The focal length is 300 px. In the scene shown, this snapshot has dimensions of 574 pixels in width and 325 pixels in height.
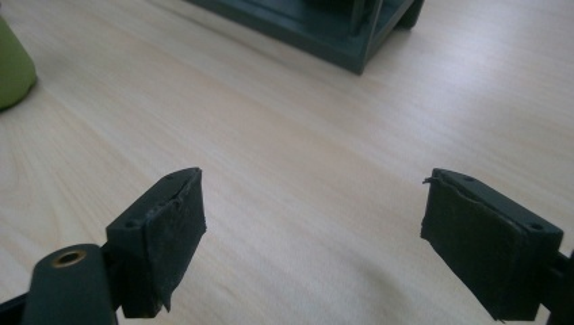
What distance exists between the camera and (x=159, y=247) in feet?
0.220

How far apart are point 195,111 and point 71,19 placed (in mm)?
182

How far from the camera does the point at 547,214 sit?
5.62 inches

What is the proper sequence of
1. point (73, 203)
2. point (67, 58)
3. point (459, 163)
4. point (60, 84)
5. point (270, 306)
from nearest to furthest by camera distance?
point (270, 306) < point (73, 203) < point (459, 163) < point (60, 84) < point (67, 58)

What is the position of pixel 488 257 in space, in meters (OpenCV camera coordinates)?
(0.049, 0.023, 0.071)

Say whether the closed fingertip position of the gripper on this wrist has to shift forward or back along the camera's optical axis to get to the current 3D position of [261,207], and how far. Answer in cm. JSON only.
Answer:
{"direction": "forward", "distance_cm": 3.0}

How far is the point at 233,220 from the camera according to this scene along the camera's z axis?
0.453ft

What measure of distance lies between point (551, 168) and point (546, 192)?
0.067ft

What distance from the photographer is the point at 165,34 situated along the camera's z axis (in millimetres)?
245

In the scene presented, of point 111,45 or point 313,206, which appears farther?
point 111,45

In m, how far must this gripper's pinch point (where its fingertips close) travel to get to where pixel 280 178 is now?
0.043

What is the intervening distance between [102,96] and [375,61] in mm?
195

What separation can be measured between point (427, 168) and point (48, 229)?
0.621 ft

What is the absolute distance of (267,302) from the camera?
11.6 cm

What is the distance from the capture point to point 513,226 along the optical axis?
64 millimetres

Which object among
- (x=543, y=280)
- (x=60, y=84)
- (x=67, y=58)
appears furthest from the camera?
(x=67, y=58)

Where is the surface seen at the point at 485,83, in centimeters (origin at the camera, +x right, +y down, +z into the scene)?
(14.3, -5.7, 21.1)

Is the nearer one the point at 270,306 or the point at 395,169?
the point at 270,306

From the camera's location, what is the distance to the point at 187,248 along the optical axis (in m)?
0.082

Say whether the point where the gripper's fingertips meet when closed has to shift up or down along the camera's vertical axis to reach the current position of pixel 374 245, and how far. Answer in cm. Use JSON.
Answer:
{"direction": "down", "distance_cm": 3.1}

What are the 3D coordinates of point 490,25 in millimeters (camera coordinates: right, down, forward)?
(189, -127, 270)

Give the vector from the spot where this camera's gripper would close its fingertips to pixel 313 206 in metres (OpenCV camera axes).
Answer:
(0.004, 0.015, 0.031)

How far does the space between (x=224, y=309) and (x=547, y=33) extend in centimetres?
34.3

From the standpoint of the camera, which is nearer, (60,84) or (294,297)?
(294,297)

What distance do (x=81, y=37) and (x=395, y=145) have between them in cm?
26.1

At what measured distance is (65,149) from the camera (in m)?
0.163

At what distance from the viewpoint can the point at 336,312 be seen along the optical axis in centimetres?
11.4
